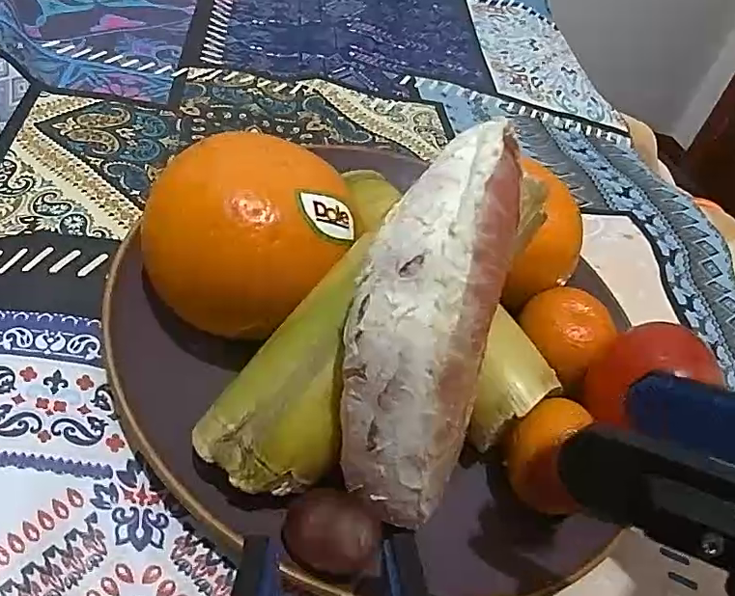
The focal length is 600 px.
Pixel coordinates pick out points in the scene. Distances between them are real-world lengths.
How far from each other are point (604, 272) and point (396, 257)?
193 millimetres

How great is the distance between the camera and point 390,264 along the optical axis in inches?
4.65

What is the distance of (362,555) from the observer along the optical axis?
12.5 centimetres

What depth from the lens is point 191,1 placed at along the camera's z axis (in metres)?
0.38

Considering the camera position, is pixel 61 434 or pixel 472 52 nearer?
pixel 61 434

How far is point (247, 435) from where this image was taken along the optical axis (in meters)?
0.13

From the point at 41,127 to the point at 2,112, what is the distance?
0.02m

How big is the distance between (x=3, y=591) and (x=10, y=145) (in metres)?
0.20

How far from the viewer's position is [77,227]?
200mm

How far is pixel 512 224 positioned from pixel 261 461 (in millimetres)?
79

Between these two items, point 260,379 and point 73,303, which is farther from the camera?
point 73,303

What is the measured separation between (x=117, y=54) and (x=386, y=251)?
0.28 metres

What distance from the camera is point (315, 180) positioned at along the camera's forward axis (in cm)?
16.6

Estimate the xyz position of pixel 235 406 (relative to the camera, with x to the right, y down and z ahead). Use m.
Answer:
(-0.031, 0.025, 0.133)

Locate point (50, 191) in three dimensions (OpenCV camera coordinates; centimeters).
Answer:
(-12.5, -4.7, 21.2)

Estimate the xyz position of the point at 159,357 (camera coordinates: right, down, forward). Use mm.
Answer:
(-59, 16, 161)

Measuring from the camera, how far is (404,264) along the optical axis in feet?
0.38

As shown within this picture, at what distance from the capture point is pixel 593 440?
0.11 meters

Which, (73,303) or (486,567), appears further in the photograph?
(73,303)

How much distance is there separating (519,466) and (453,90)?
0.990 feet

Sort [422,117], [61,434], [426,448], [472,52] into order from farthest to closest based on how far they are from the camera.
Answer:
[472,52] > [422,117] > [61,434] > [426,448]

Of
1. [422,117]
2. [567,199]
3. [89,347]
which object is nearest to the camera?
[89,347]

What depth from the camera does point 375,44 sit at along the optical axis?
0.40 meters
